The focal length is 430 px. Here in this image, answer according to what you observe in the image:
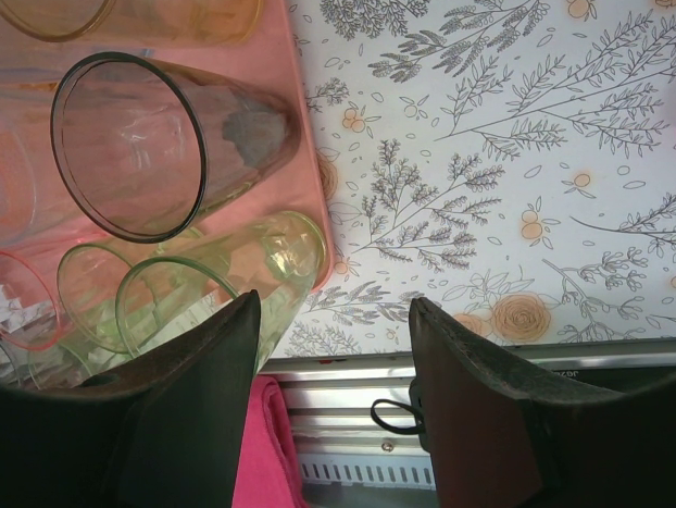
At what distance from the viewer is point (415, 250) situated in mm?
312

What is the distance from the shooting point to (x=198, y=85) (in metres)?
0.187

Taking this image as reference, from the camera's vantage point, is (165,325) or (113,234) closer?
(113,234)

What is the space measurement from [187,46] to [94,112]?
0.080m

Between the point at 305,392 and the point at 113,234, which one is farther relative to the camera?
the point at 305,392

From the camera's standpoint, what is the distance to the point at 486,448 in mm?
73

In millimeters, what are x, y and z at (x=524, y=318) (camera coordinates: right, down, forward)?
(133, 46, 305)

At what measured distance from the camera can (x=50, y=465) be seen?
4.8cm

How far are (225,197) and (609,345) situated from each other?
0.899 ft

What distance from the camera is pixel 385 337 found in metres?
0.344

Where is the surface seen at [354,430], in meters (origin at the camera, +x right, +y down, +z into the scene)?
(0.015, 0.158, 0.384)

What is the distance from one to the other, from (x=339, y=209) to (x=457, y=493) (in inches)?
9.63

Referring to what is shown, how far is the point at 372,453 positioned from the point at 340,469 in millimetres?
42

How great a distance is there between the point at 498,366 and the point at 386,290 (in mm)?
245

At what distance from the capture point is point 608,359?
0.296m

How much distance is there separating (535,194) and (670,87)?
0.089m

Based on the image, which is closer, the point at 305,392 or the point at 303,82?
the point at 303,82

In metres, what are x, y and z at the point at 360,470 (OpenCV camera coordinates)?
(0.021, 0.202, 0.400)

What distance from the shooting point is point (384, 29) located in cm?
26.9

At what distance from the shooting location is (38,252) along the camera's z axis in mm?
304

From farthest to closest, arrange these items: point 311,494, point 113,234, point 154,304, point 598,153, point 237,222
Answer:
point 311,494 > point 237,222 > point 598,153 > point 154,304 > point 113,234

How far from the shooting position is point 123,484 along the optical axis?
0.062m

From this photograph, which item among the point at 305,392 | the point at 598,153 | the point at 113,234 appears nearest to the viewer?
the point at 113,234
